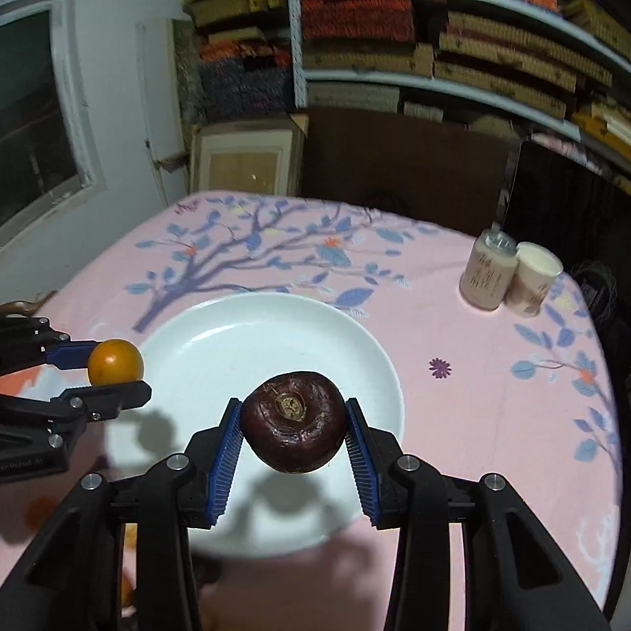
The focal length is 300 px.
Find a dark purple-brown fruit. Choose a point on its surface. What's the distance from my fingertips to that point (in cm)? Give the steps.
Where the fingertips would meet: pixel (297, 413), depth ≈ 12.9 cm
Dark purple-brown fruit: pixel (293, 427), depth ≈ 10.5 cm
Forward = object depth - fingertip depth = 10.5 - 12.9 = -2.4 cm
Right of the fingertips ≈ -0.2 cm
Down from the fingertips ≈ -0.1 cm
Total distance = √(forward² + right² + down²) = √((-2.4)² + (-0.2)² + (-0.1)²) = 2.4 cm
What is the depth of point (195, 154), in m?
1.319
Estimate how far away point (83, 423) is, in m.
0.116
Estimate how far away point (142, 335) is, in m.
0.339
